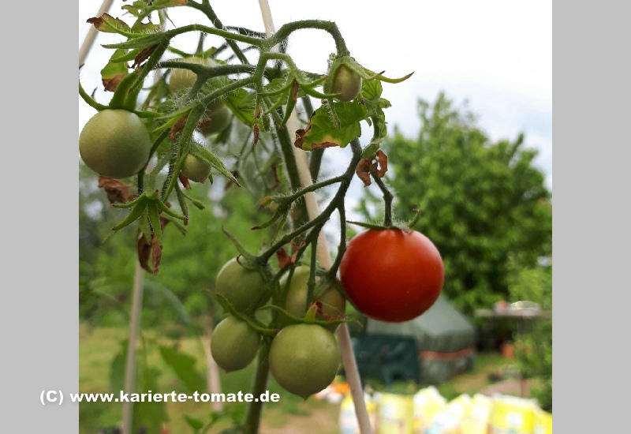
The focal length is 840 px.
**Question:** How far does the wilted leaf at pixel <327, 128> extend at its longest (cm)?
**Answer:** 2.5 centimetres.

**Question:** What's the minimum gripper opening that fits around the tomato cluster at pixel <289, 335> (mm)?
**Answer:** 45 millimetres.

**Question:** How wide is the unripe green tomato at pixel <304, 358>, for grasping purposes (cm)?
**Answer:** 2.4 centimetres.

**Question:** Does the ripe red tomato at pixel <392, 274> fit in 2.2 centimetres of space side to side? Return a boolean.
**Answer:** False

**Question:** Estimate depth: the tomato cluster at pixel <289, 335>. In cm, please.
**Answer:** 28.3 centimetres.

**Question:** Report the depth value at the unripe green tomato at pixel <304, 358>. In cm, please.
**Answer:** 27.8 centimetres.

